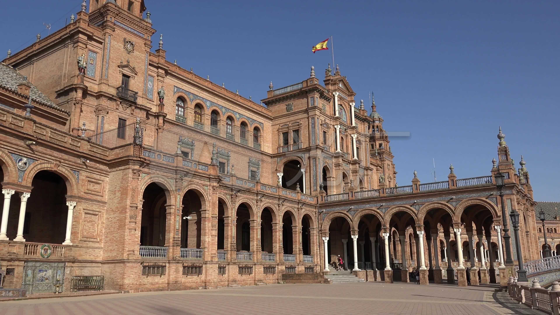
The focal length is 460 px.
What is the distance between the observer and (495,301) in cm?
1873

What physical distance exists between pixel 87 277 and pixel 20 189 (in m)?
5.37

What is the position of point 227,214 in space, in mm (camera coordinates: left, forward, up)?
(3686, 32375, -4004)

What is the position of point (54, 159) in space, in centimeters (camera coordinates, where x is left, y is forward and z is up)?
(1090, 2228, -10)

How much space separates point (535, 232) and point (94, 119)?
130 ft

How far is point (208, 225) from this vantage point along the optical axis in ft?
93.4

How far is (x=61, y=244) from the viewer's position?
928 inches

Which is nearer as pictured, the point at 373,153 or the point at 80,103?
the point at 80,103

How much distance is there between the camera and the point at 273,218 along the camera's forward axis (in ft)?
123

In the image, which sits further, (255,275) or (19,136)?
(255,275)

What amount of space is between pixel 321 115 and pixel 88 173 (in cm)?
2598

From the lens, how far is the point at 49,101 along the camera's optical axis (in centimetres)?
2842

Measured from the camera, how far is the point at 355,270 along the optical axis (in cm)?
4000

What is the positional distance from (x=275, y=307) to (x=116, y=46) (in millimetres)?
22715

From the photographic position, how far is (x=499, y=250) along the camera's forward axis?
109ft

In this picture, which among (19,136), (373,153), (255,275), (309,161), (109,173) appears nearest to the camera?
(19,136)

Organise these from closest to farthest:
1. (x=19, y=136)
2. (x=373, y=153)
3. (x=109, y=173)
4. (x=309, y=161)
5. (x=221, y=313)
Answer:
1. (x=221, y=313)
2. (x=19, y=136)
3. (x=109, y=173)
4. (x=309, y=161)
5. (x=373, y=153)

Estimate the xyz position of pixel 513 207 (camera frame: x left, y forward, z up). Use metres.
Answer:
(-16.71, 32.88, -3.58)

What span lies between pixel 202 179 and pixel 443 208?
1903 cm

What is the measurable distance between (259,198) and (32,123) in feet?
58.6

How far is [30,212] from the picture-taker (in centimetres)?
2452

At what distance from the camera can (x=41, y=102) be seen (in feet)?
88.2

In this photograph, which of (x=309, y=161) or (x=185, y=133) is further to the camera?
(x=309, y=161)
